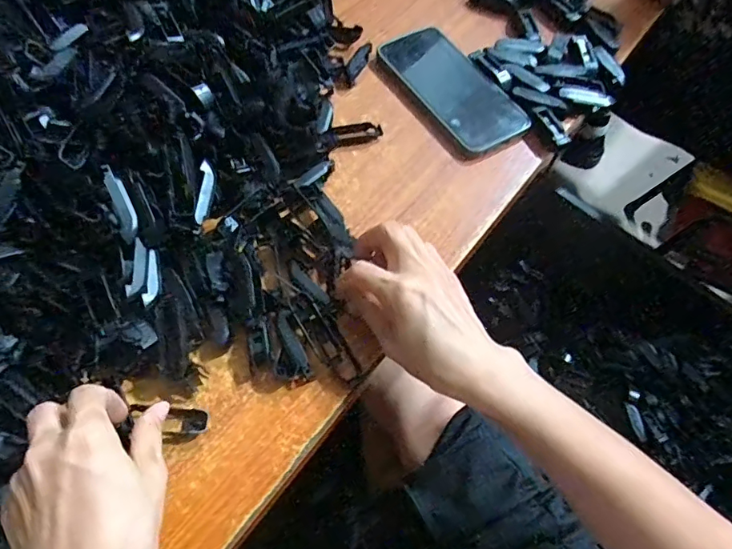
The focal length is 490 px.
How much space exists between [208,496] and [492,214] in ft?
0.997

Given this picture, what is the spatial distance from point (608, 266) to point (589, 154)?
46.9 centimetres

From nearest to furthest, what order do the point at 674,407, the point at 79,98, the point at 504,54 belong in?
the point at 79,98 → the point at 504,54 → the point at 674,407

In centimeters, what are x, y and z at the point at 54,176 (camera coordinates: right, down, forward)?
(-21.2, -6.7, 33.3)

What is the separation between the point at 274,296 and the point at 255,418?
8.6 cm

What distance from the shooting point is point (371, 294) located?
0.321m

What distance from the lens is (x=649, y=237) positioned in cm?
115.4

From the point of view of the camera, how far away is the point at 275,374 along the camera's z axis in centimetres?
34.2

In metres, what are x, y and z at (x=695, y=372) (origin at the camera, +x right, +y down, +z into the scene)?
(0.491, 0.146, 0.730)

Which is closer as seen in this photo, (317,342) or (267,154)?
(317,342)

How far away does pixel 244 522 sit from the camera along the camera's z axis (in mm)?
300

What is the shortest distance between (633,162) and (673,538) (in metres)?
1.105

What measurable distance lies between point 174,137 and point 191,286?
11.5 centimetres

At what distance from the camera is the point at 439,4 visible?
0.553 m

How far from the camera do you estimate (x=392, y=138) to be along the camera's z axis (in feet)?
1.508

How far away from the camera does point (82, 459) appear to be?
23.7cm

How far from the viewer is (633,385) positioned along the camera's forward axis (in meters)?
0.721

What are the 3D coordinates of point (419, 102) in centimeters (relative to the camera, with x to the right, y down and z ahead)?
(5.2, -16.7, 47.6)

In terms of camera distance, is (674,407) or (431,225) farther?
(674,407)

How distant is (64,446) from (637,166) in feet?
4.265

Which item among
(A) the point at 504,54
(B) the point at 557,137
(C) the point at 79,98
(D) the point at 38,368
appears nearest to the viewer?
(D) the point at 38,368

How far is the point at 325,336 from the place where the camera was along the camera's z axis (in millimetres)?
351

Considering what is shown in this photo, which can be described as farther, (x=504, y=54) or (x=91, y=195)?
(x=504, y=54)
